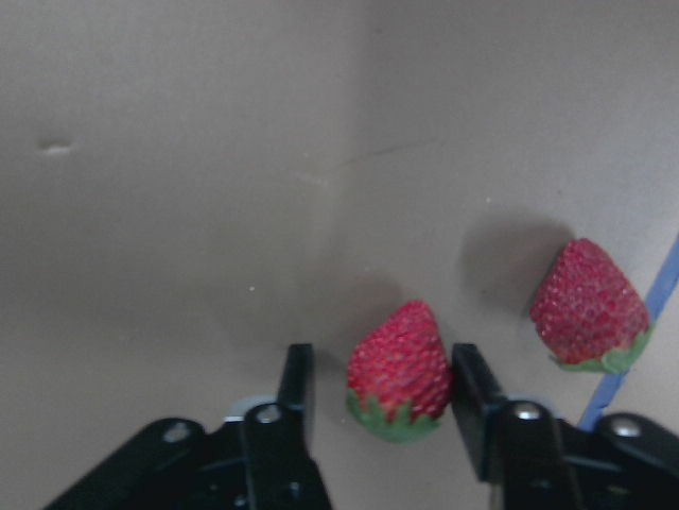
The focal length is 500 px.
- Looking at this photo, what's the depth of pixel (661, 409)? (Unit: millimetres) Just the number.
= 201
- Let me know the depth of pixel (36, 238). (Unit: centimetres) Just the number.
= 12.2
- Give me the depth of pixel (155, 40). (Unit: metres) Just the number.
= 0.108
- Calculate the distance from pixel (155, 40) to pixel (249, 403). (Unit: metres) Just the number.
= 0.104
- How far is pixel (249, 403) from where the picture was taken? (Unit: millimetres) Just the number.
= 154
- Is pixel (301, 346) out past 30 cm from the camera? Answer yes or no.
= no
